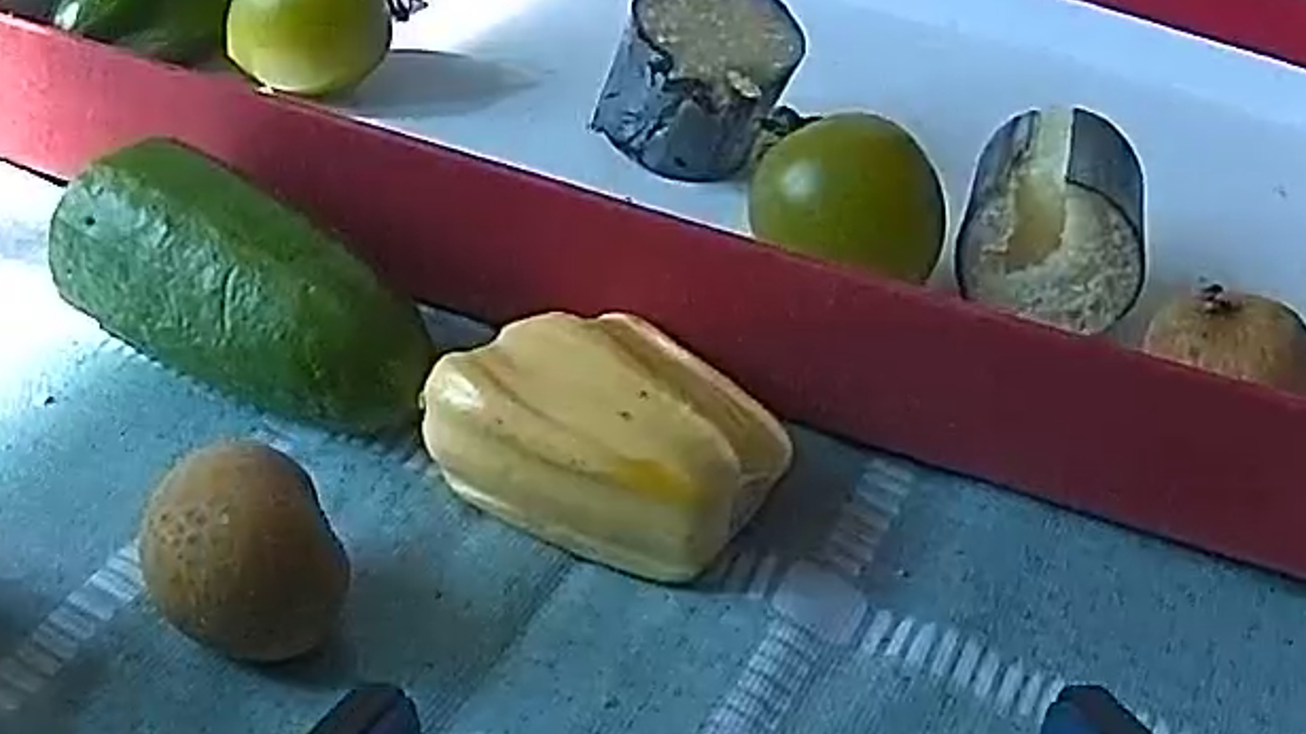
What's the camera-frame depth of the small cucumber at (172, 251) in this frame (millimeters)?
That's 237 mm.
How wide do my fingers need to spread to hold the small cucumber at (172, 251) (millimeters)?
The small cucumber at (172, 251): about 31 mm.
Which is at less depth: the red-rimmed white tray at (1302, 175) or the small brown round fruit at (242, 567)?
Closer: the small brown round fruit
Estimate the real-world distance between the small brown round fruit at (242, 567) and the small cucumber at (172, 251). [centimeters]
It comes to 6.5 cm.
